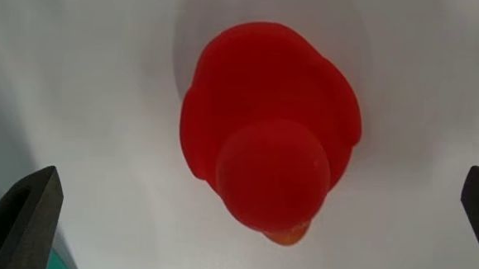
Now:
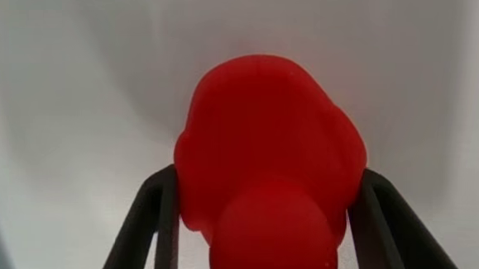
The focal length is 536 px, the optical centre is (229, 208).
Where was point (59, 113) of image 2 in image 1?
[98, 78]
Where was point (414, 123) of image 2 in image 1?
[410, 77]
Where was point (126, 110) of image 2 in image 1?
[156, 73]
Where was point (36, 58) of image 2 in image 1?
[79, 30]
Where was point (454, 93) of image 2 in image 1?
[445, 49]
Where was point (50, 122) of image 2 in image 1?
[90, 86]
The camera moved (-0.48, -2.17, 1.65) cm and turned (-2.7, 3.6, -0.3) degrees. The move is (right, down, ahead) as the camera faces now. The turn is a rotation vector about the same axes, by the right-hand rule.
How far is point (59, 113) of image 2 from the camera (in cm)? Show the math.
Same point in image 1: (98, 78)
Lens distortion: small
Without the rotation = (98, 78) rotated by (2.7, -3.6, 0.3) degrees = (61, 48)
Disparity in y = 48 - 113 = -65 px
Pixels from centre = 48 - 208 = -160 px
Depth = (focal length * move down - pixels from centre * move ahead) / disparity = (536 * (-2.17) - (-160) * 1.65) / (-65) = (-1163.12 - (-264)) / (-65) = -899.12 / (-65) = 13.8 cm
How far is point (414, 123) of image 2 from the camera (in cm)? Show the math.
Same point in image 1: (410, 77)
Lens distortion: small
Without the rotation = (410, 77) rotated by (2.7, -3.6, 0.3) degrees = (376, 54)
Disparity in y = 54 - 123 = -69 px
Pixels from centre = 54 - 208 = -154 px
Depth = (focal length * move down - pixels from centre * move ahead) / disparity = (536 * (-2.17) - (-154) * 1.65) / (-69) = (-1163.12 - (-254.1)) / (-69) = -909.02 / (-69) = 13.2 cm
